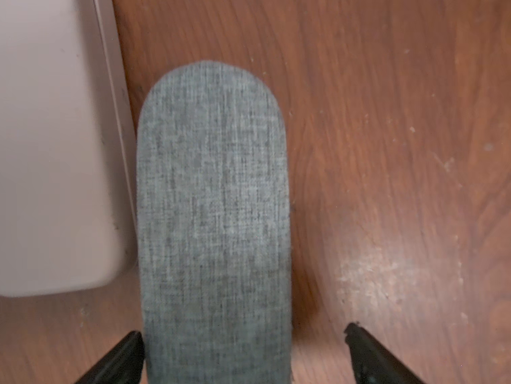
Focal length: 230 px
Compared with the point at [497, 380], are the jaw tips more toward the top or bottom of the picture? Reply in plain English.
The jaw tips are nearer the top of the picture than the point at [497, 380].
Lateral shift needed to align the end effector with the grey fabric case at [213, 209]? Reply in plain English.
Around 13 mm to the left.
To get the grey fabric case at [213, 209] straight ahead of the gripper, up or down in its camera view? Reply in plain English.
Shift up, then it points at the grey fabric case at [213, 209].
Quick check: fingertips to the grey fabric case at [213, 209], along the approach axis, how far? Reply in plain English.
10 mm along the approach axis.
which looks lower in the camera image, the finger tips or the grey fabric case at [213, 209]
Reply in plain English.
In the camera image, the finger tips appear lower than the grey fabric case at [213, 209].
